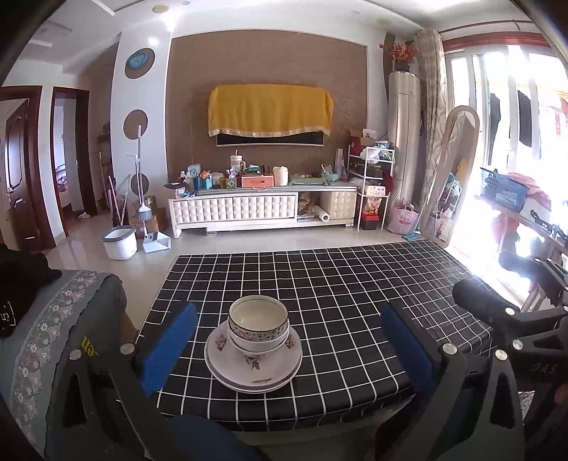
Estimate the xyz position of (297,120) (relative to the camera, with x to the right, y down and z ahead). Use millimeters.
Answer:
(100, -1126, 1867)

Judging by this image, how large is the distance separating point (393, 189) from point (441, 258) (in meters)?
1.448

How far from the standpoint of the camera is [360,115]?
78.52 inches

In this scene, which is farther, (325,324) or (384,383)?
(325,324)

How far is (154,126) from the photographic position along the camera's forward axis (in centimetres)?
165.6

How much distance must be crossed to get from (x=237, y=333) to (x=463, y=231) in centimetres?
248.3

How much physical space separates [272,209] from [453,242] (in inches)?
76.61

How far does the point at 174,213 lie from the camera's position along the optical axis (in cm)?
175.3

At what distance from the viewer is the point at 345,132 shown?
206.7 cm

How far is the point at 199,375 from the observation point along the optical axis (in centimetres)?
34.2

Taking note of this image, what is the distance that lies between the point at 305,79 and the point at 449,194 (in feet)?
7.377

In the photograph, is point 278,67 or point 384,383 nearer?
point 384,383

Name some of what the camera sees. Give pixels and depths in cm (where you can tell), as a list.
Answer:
- TV cabinet (263, 209): 190.9 cm
- black checked table (337, 284): 63.8 cm
- mirror (451, 177)
- mop bucket (119, 243): 135.2 cm

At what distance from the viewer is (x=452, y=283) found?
608 mm

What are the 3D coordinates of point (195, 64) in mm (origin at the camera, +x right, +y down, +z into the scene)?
(-899, -1708, 1482)

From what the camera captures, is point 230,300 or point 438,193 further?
point 438,193

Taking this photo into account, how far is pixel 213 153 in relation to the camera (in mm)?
1944

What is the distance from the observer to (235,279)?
0.643m
